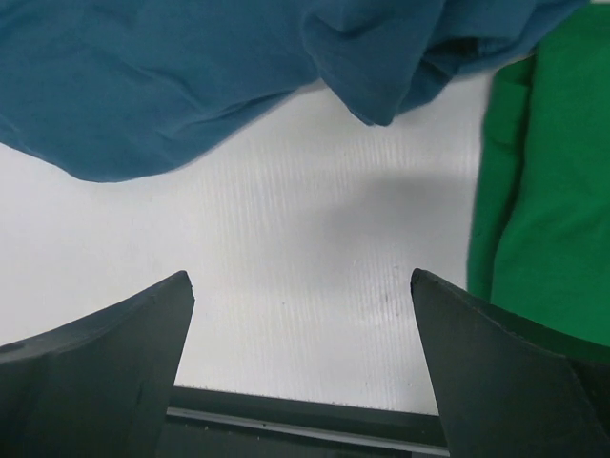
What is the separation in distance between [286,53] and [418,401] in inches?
9.99

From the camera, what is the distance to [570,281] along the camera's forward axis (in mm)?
199

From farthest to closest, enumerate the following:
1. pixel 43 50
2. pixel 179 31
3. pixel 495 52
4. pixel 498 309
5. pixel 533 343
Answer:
pixel 43 50 > pixel 179 31 > pixel 495 52 > pixel 498 309 > pixel 533 343

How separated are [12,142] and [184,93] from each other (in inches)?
7.24

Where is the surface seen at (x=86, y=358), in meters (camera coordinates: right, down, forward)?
(-0.046, 0.026, 0.077)

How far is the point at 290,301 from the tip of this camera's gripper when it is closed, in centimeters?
14.0

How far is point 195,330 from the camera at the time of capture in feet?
1.041

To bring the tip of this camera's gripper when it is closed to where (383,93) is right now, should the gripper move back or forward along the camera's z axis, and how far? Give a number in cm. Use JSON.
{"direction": "forward", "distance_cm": 5.4}

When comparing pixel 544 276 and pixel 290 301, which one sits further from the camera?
pixel 290 301

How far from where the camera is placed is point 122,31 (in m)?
0.259

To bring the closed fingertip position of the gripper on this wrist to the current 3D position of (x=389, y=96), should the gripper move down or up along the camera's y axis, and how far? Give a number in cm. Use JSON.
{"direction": "up", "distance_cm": 9.3}

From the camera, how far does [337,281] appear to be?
0.270 metres

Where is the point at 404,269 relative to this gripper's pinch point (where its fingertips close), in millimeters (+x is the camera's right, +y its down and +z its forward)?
(68, 7, 104)

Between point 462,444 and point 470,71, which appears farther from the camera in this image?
point 470,71

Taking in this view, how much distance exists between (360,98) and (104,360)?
18.2 centimetres

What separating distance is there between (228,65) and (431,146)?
5.50 inches

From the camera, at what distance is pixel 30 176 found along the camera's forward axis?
0.349 metres

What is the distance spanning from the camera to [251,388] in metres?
0.310

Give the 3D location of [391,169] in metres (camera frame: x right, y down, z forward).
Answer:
(0.056, -0.042, 0.243)

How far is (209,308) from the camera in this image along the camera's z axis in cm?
30.8

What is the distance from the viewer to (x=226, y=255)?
29.4cm

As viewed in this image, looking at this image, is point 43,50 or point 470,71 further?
point 43,50

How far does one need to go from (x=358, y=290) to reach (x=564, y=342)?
190 millimetres

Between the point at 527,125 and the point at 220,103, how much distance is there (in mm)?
188

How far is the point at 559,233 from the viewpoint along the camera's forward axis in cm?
19.9

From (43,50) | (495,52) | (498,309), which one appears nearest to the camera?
(498,309)

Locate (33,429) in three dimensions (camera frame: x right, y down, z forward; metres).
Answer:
(-0.047, 0.034, 0.064)
